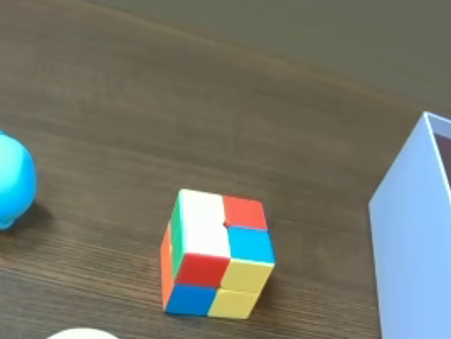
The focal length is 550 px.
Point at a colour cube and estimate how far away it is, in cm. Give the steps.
Location: (216, 255)
Edges: (213, 317), (221, 195)
Apparent span = sqrt((221 - 213)^2 + (317 - 195)^2) = 122 px
True span ≈ 6.8 cm
Distance = focal length * true span / apparent span = 550 * 6.8 / 122 = 30.7 cm
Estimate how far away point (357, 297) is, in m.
0.364
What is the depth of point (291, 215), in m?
0.409
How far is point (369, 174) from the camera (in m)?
0.490
